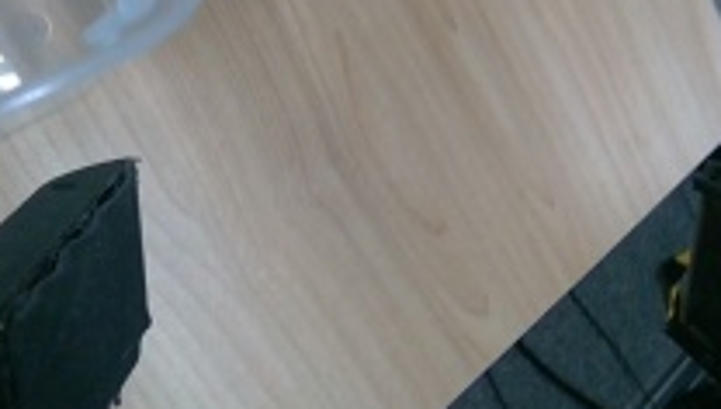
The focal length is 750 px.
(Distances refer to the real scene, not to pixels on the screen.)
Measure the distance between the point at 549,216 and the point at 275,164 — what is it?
0.143 m

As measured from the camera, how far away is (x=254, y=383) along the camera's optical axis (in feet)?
0.944

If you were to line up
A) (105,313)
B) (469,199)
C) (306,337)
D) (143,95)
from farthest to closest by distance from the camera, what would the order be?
1. (469,199)
2. (306,337)
3. (143,95)
4. (105,313)

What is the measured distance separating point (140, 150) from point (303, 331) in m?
0.094

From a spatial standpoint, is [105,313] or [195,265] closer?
[105,313]

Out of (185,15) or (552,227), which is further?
(552,227)

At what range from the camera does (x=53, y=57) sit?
0.845 ft

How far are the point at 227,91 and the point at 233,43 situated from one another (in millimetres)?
20

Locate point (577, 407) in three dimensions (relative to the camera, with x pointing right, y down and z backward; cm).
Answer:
(32.9, 30.7, -116.8)

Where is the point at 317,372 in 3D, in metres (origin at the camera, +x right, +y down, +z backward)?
(-0.017, 0.066, -0.300)

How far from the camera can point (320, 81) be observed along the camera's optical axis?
12.18 inches

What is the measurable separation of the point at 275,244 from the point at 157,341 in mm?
57

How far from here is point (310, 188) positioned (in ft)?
0.997

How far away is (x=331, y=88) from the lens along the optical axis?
1.020ft

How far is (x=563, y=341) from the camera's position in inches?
45.77

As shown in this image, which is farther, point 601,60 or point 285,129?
point 601,60

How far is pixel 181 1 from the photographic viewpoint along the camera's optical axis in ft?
0.926

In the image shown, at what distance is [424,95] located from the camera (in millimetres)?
334

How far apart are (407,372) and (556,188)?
11.9 centimetres

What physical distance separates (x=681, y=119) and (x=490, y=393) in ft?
2.438

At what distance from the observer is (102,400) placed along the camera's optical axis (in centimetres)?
8.9

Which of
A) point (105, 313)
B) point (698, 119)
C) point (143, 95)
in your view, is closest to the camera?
point (105, 313)

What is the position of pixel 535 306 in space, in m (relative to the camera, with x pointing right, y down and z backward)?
(0.082, 0.047, -0.358)
